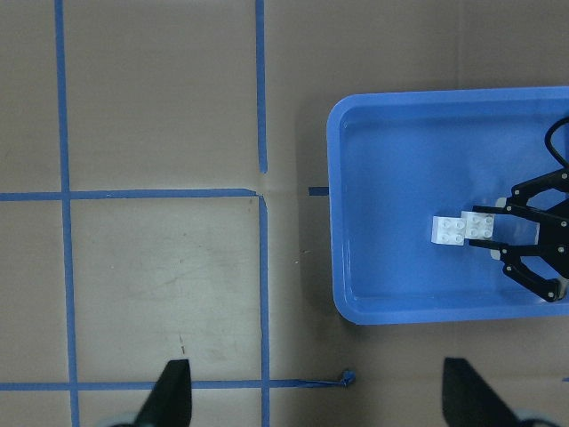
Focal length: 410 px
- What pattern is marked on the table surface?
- Blue lines cross the surface to form a grid of large rectangles.
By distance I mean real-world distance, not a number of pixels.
- How far apart, point to point, are the spot at pixel (82, 395) and the spot at pixel (371, 145)? Roughly is fine. Don't use digits.
- forty-eight centimetres
- The blocks at (451, 230) — depth? Roughly is fine. Don't use digits.
- forty-nine centimetres
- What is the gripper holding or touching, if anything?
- The black gripper at the right has its fingers around a small white block, which it seems to be touching or holding.
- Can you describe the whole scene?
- The camera looks down on a greyish-tan surface, with a blue container on the right side. A black gripper reaches in from the right edge towards small pale items in the container. Dark, blurry shapes show along the bottom edge of the view.
- If I'm looking through this camera, how far away is the spot at pixel (231, 183)? Roughly is fine. Don't use digits.
- fifty-one centimetres
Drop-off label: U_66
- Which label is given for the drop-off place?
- The drop-off label is U_66.
